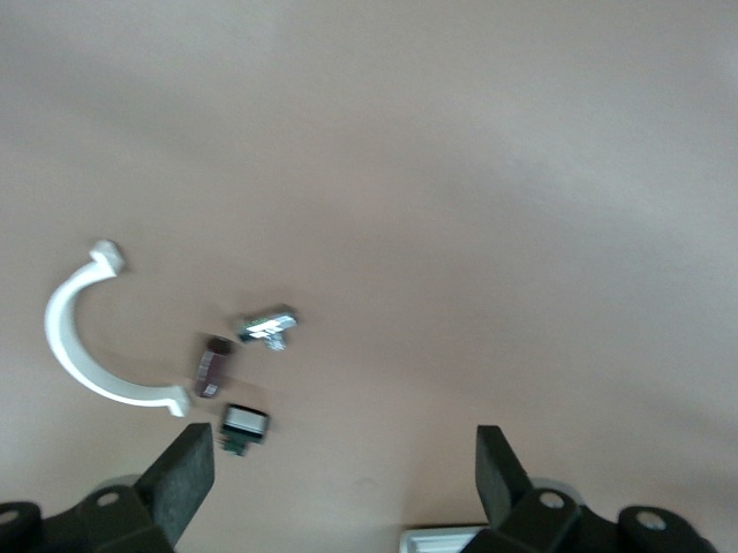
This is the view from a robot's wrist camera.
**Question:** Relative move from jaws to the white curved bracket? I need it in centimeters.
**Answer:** left 23.2 / up 5.8 / forward 24.8

